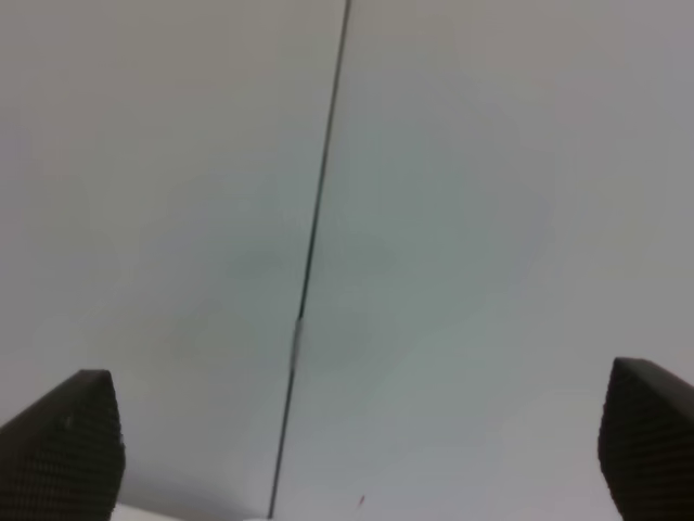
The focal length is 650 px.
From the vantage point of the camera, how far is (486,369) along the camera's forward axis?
0.459 meters

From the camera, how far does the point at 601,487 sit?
0.485 m

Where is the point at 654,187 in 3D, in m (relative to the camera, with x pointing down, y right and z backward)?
(-0.048, 0.194, -0.412)

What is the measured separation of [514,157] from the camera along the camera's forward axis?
1.359 feet

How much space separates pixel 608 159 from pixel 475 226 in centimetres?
9.0

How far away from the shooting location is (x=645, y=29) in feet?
1.270

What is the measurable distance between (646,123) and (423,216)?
146mm

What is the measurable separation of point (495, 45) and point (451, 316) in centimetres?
17.6

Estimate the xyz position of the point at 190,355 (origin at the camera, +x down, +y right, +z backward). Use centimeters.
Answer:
(6.7, -11.4, -48.3)

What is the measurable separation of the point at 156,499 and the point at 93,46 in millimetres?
355

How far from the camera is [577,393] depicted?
1.521 feet

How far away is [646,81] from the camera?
39.7cm

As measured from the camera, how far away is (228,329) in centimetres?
46.9

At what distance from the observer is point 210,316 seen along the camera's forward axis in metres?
0.467

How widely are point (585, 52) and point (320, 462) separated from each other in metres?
0.342

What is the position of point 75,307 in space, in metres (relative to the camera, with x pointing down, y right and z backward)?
(0.031, -0.197, -0.483)

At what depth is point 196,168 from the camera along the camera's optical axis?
431 mm

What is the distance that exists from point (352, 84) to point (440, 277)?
0.458ft
